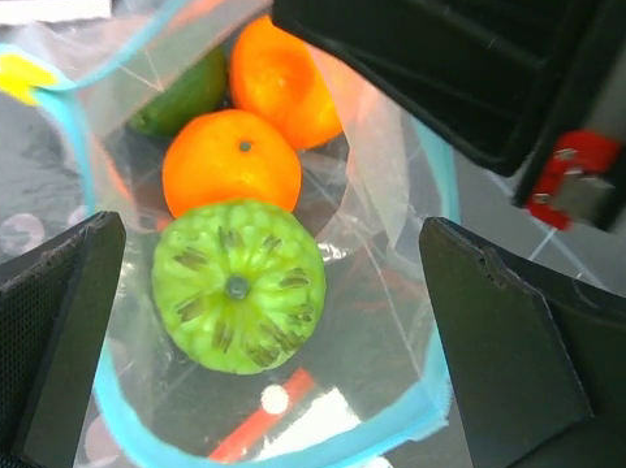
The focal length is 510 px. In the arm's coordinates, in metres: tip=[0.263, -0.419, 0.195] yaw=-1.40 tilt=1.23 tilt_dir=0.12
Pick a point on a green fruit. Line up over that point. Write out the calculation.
Green fruit: pixel (237, 267)
Spot straight below the gripper: (247, 270)
Error right in the picture ≈ -0.004 m
Error up in the picture ≈ 0.002 m
Picture right, in the arm's axes = (cos(yaw), sin(yaw)) = (cos(-1.40), sin(-1.40)) = (0.170, -0.985)
Picture up, in the arm's axes = (-sin(yaw), cos(yaw)) = (0.985, 0.170)
Move = error right × picture right + error up × picture up = -0.004 × (0.170, -0.985) + 0.002 × (0.985, 0.170) = (0.001, 0.004) m
Target = tip + move = (0.263, -0.419) + (0.001, 0.004) = (0.264, -0.415) m
Length of the move = √(0.001² + 0.004²) = 0.004 m
Lined up to begin with (within 0.02 m)? 0.004 < 0.02, so yes
